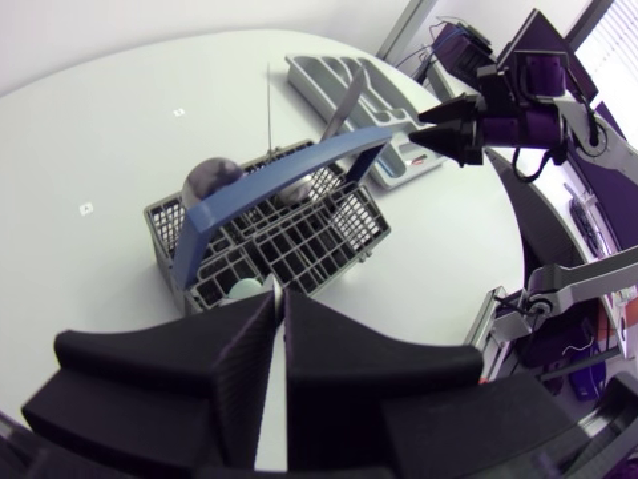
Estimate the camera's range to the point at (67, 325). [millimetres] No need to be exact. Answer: 243 millimeters
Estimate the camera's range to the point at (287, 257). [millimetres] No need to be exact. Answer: 272 millimeters
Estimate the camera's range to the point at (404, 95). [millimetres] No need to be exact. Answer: 684 millimeters
